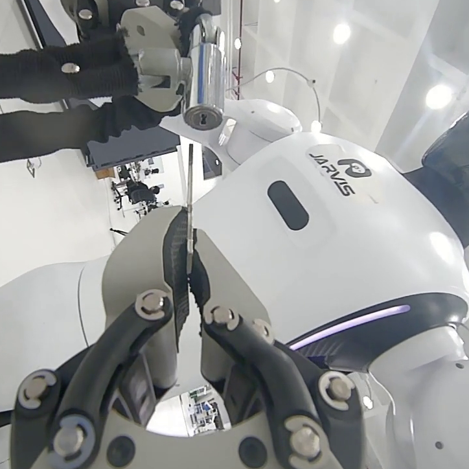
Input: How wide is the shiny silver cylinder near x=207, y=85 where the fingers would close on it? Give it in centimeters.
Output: 1.4 cm.
